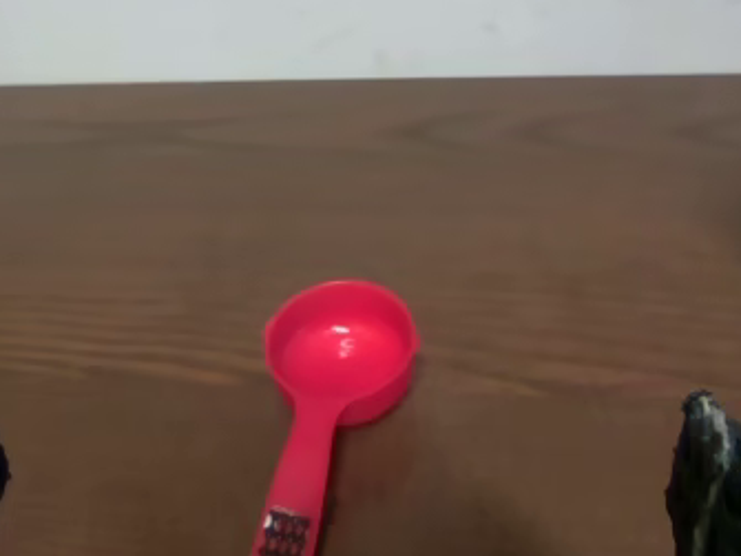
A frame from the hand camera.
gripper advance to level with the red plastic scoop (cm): 20
